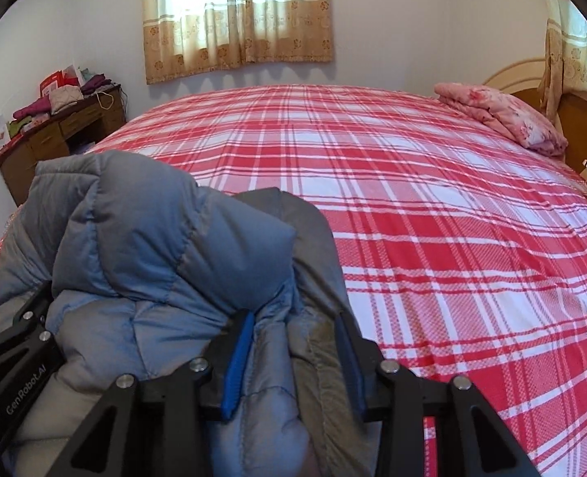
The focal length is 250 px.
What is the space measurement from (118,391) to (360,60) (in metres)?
2.128

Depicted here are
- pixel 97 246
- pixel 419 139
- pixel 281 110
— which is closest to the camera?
pixel 97 246

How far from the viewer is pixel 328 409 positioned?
0.261ft

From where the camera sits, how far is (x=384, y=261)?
197 millimetres

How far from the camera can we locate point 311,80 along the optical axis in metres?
1.678

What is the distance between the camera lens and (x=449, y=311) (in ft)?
0.506

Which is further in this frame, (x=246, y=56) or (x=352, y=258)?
(x=246, y=56)

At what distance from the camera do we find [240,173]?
308 millimetres

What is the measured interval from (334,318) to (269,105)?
651 mm

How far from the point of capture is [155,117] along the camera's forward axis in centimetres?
70.4

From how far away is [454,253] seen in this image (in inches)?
7.70

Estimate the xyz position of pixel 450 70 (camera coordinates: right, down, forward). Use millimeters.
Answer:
(1300, -1429, 1441)

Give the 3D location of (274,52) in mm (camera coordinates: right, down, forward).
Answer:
(-137, -1369, 1468)

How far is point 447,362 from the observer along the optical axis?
125 mm

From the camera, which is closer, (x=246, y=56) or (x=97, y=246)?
(x=97, y=246)

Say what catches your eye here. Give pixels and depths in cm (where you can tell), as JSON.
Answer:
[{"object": "folded pink floral quilt", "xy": [505, 115]}, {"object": "red-and-white plaid bed cover", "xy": [443, 238], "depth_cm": 21.1}]

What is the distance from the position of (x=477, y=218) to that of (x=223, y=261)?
0.915ft

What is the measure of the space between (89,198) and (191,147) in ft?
1.214
